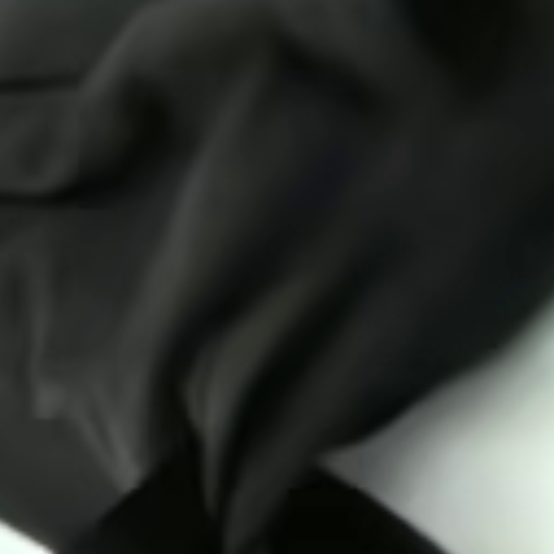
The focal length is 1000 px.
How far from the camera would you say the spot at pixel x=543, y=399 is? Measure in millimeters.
189 mm.
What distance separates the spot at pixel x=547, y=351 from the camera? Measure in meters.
0.185 m.
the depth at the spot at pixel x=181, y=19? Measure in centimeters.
20.0 cm.
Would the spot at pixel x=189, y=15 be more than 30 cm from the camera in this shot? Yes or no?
No.
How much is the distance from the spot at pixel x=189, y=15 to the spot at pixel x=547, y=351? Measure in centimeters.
9.4 cm.
